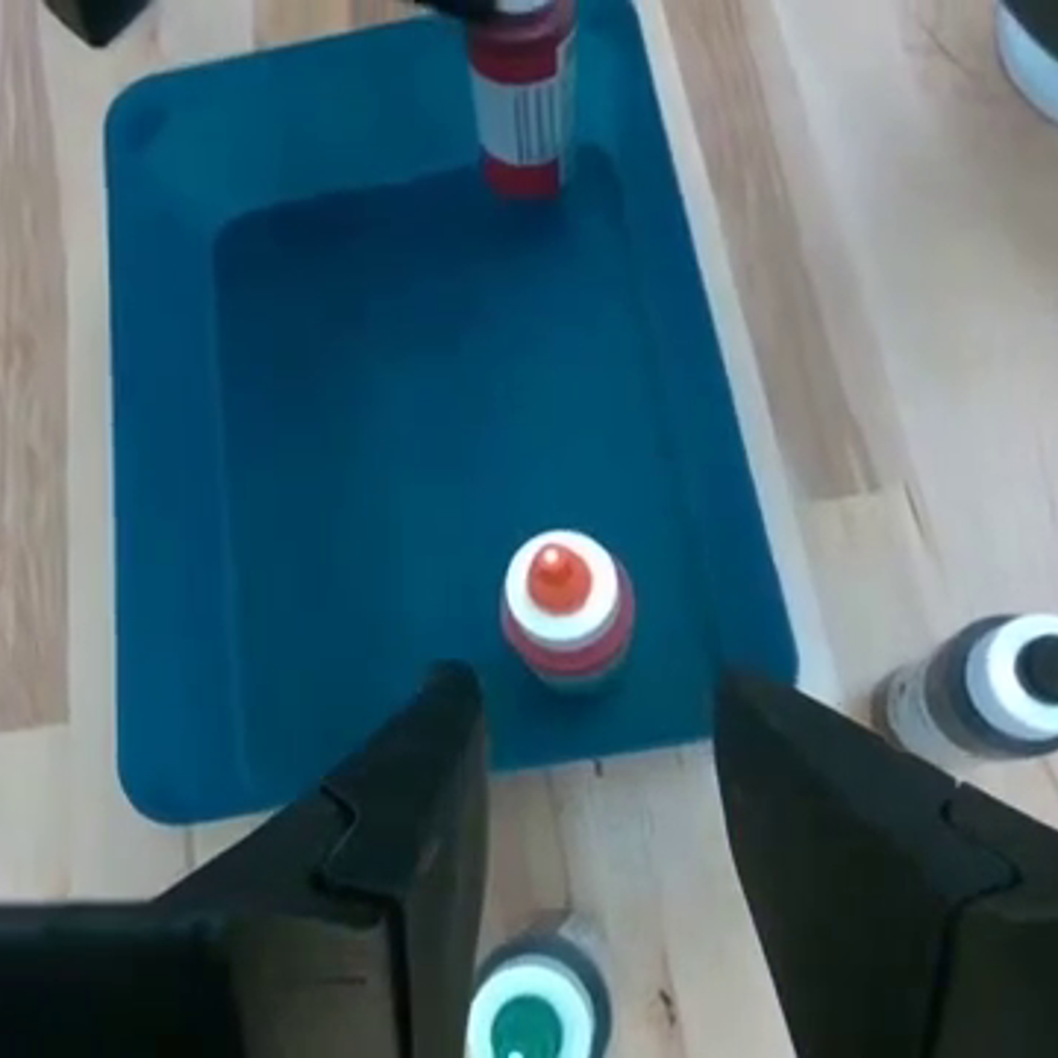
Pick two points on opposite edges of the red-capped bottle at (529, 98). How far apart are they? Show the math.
True size: about 3.0 cm
Edge pixels: (474, 98), (571, 98)
Size in pixels = 571 - 474 = 97 px
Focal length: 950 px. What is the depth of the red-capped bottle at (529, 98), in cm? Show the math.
Depth = focal length * true size / size in pixels = 950 * 3.0 / 97 = 29.4 cm
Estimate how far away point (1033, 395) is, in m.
0.328
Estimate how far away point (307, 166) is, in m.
0.371
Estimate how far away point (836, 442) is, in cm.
33.2
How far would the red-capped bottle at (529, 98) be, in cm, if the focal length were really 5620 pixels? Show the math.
Depth = focal length * true size / size in pixels = 5620 * 3.0 / 97 = 173.8 cm
